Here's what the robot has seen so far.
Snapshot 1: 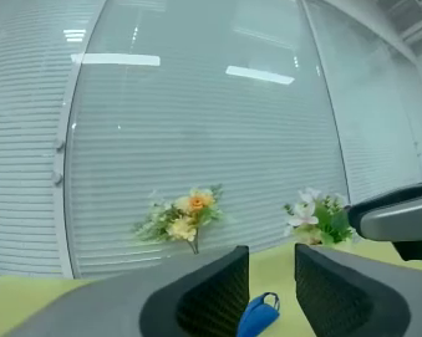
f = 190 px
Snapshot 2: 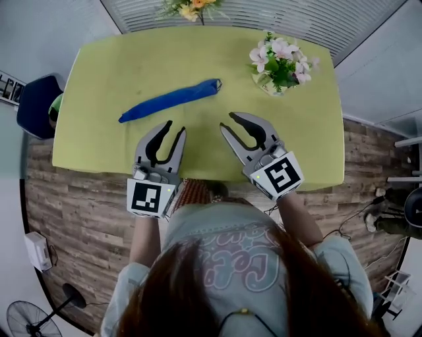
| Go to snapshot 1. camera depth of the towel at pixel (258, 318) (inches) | 10 |
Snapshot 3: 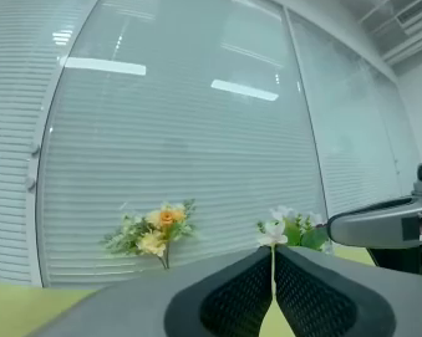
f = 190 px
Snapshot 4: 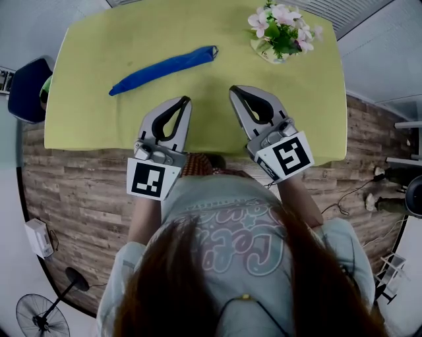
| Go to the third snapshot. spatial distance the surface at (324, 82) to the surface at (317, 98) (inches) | 7 |
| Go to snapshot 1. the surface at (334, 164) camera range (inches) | 28 |
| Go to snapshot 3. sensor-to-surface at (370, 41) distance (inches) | 60 |
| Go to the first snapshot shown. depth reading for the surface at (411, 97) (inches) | 41 |
